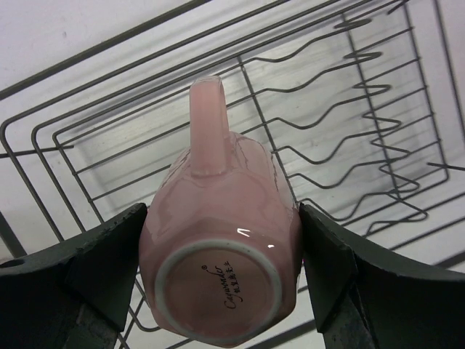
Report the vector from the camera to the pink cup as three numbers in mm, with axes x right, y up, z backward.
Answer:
(-6, -29, -107)
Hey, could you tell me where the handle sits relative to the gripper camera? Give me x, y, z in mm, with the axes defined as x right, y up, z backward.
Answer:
(-12, 15, -133)
